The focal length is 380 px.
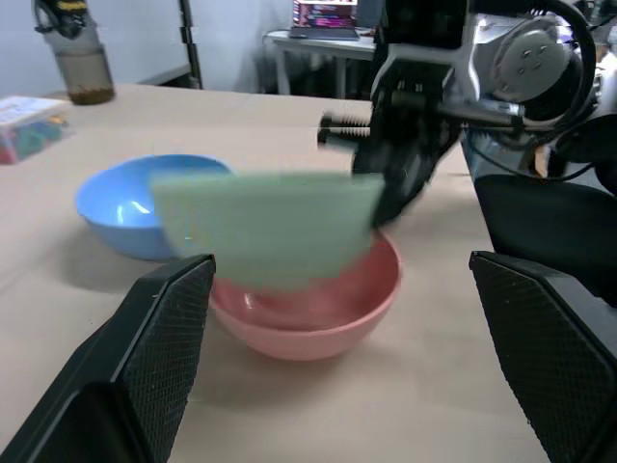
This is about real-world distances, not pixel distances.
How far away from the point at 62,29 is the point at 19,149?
0.282m

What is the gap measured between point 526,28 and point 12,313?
1.428 ft

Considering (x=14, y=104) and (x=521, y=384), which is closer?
(x=521, y=384)

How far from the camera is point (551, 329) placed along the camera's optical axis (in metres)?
0.069

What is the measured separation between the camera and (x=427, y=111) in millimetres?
216

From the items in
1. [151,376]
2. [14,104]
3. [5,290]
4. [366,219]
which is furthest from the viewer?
[14,104]

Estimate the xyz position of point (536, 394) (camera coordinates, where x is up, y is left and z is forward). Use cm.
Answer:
(-3.2, -4.4, 7.3)

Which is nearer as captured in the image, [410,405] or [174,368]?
[174,368]

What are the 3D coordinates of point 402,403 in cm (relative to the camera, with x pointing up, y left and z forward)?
(-10.5, -5.7, 23.4)

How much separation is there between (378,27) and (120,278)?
27.8 cm

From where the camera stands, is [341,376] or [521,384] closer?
[521,384]

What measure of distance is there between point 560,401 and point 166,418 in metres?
0.071

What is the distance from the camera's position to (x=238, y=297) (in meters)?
0.275

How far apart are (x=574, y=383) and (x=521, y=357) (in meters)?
0.016

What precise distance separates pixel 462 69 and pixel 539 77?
10.9 cm

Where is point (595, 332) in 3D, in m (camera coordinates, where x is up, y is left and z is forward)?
(-0.016, -0.046, 0.061)

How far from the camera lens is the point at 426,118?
0.218 metres

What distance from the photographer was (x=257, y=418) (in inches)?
8.78

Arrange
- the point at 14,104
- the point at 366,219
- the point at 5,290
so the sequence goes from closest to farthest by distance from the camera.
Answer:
the point at 366,219 → the point at 5,290 → the point at 14,104

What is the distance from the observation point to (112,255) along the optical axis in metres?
0.348

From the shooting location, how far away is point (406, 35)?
0.208 metres

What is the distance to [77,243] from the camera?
362mm

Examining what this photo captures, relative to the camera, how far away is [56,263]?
0.340 m
